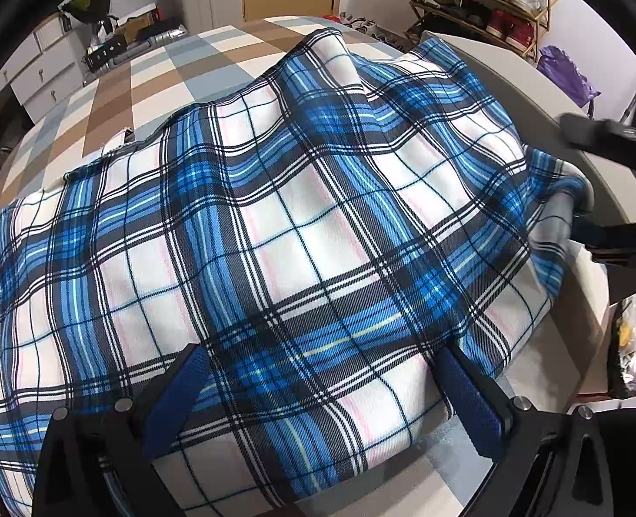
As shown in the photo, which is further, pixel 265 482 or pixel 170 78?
pixel 170 78

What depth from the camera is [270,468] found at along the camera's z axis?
0.079m

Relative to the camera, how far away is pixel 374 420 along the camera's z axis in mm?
90

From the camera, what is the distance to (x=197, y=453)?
8.0cm

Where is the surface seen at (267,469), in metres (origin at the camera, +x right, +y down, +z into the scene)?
(-0.020, 0.081, 0.079)

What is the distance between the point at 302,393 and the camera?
3.77 inches

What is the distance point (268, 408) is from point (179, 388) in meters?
0.036

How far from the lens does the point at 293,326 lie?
108mm

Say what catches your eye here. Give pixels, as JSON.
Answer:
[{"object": "checked cover", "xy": [156, 84]}, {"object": "plaid cloth", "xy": [286, 236]}]

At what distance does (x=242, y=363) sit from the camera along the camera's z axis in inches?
4.08

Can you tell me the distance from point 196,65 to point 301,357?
0.362m

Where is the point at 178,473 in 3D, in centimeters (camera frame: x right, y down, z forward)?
(-5.9, 9.0, 7.4)

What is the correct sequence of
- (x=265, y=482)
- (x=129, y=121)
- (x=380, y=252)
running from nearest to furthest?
(x=265, y=482), (x=380, y=252), (x=129, y=121)

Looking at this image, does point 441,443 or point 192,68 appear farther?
point 192,68

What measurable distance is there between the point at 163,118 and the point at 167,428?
25.6 centimetres

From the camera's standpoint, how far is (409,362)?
10.2 centimetres

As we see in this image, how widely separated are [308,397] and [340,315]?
0.036 m

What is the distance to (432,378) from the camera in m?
0.101
